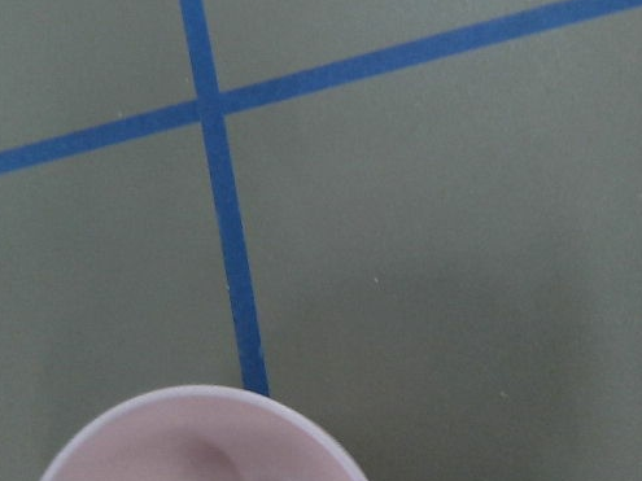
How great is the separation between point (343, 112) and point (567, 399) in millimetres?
136

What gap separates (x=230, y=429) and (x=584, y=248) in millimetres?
141

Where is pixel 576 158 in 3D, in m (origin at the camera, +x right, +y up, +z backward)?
(0.094, 0.030, -0.220)

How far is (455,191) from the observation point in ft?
0.74

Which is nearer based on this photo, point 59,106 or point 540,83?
point 540,83

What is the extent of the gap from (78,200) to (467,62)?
0.17 meters

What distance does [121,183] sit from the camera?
251mm

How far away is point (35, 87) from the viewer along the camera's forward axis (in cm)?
26.4

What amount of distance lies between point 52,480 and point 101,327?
7.0cm

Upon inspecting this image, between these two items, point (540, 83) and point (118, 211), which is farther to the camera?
point (118, 211)

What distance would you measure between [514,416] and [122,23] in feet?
0.74

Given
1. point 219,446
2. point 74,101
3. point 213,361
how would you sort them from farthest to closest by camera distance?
point 74,101 > point 213,361 > point 219,446

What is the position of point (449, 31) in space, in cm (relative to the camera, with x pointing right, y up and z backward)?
(5.0, 8.2, -23.6)

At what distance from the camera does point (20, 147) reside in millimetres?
262

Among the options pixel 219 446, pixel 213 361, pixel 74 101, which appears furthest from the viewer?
pixel 74 101

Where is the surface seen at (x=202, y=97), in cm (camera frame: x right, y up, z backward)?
(-4.9, 5.9, -25.0)

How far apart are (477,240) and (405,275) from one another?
0.098 feet

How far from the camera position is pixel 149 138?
0.25 metres

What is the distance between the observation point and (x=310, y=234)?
234 mm

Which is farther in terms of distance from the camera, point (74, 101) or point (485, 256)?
point (74, 101)

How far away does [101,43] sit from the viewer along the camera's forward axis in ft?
0.86

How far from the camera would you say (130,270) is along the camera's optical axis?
0.24 metres

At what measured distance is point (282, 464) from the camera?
209mm
